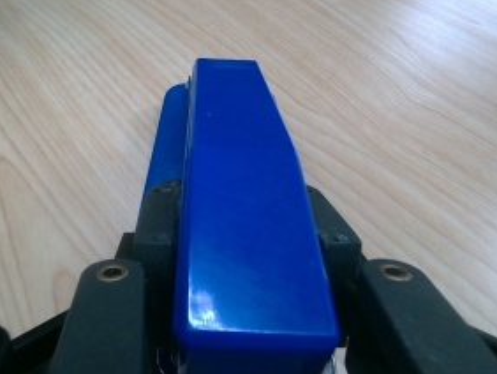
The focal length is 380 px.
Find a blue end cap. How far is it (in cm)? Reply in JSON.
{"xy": [254, 314], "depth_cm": 6.2}
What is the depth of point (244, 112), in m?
0.105
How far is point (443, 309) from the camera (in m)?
0.061
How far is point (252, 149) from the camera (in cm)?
9.2
